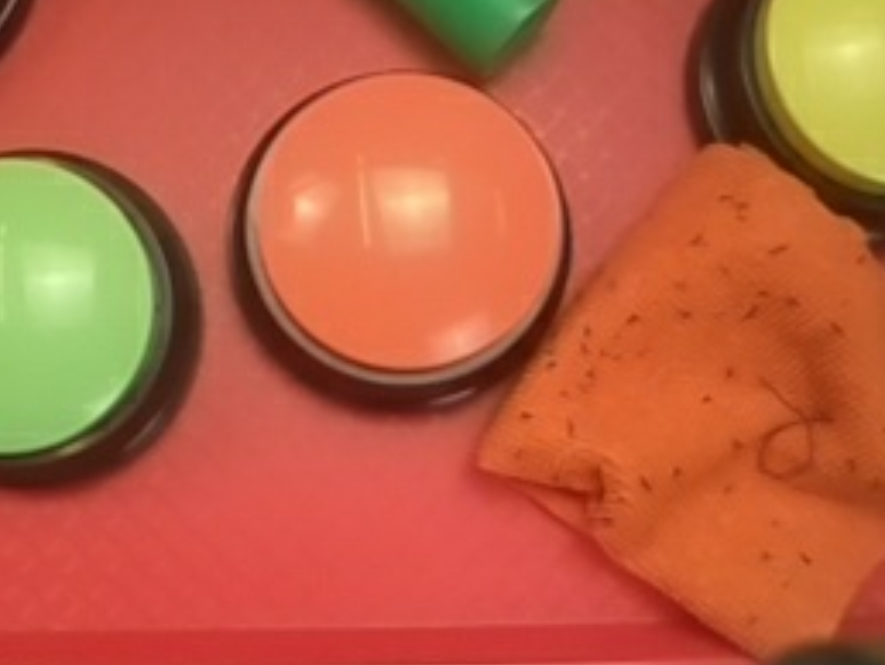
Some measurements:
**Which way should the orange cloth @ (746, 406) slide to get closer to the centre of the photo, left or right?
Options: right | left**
left

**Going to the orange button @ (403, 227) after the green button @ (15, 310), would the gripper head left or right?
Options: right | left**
right

